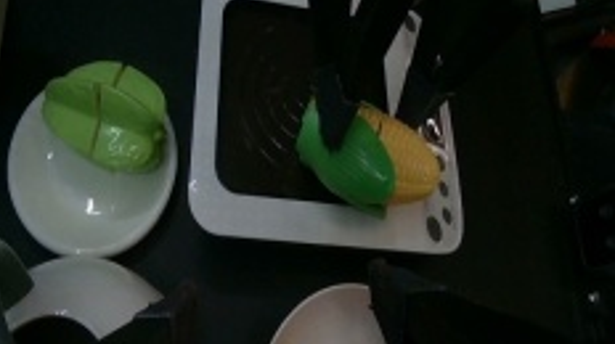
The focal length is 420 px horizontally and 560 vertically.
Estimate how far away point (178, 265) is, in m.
0.262
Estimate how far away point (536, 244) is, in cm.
32.5
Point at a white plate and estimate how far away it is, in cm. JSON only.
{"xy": [70, 205], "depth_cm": 25.3}
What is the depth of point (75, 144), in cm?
24.0
